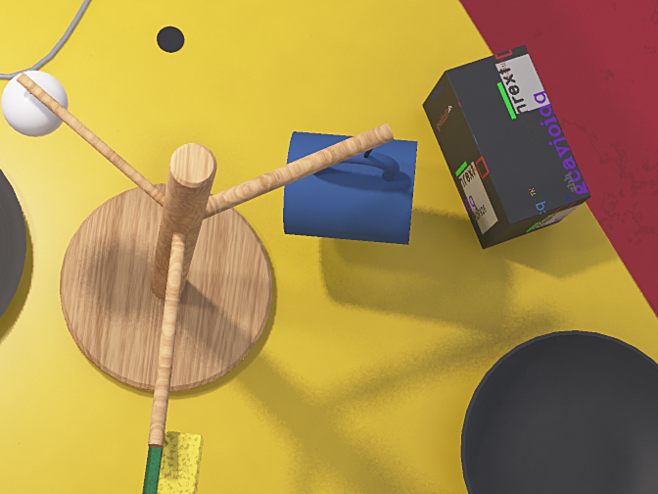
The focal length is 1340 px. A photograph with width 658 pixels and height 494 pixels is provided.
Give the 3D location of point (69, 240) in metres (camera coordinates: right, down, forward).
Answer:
(-0.195, -0.005, 0.999)

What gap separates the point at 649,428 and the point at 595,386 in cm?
5.1

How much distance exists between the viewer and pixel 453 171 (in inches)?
41.45

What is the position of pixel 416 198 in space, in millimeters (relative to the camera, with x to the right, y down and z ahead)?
(69, -38, 1052)

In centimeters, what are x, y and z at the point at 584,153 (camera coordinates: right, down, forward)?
(35.9, -13.2, 188.9)

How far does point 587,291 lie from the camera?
1.057 meters

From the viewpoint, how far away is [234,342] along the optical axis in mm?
986

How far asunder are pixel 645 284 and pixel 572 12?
1.342 ft

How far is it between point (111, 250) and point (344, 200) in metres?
0.193

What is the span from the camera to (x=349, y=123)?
105.8 cm

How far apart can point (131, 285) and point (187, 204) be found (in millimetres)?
263

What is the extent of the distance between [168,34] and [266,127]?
107 millimetres

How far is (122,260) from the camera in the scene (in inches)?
38.88

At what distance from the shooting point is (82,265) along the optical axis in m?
0.982

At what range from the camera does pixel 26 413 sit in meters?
0.963

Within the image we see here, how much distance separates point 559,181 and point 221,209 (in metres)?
0.299

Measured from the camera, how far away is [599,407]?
1.031m

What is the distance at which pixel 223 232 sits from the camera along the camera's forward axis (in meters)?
1.005
